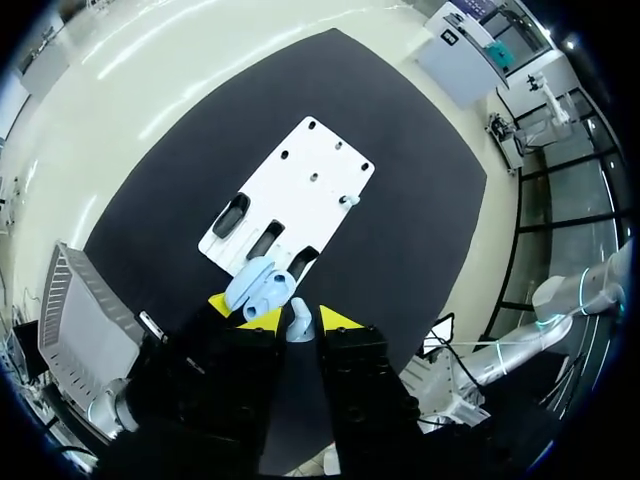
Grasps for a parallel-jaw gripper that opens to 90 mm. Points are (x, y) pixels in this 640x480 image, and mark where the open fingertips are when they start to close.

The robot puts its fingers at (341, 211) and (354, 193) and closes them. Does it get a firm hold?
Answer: Yes

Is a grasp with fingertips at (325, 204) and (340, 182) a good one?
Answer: No

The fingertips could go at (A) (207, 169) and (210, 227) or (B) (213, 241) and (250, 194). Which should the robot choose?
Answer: B

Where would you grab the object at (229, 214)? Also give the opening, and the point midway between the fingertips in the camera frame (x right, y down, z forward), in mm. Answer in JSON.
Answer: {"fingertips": [[219, 206], [244, 228]], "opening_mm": 51, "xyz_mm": [-111, -24, 294]}

